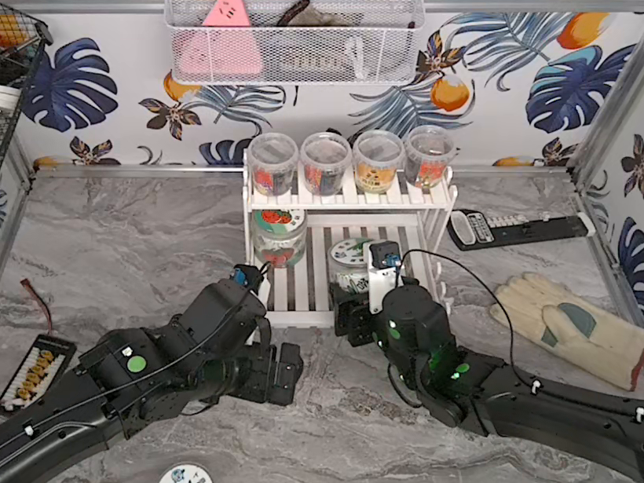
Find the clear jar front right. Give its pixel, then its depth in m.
(378, 155), 0.792 m
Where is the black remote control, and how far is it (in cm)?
(466, 228), 113.7 cm
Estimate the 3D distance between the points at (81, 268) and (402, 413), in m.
0.625
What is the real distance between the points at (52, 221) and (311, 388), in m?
0.616
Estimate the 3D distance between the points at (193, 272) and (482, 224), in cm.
56.2
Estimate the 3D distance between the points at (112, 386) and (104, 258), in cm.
65.0
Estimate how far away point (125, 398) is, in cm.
47.9
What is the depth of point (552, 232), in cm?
113.3
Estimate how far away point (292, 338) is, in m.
0.992
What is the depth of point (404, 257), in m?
0.738
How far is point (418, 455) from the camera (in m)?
0.873
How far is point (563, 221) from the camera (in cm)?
114.3
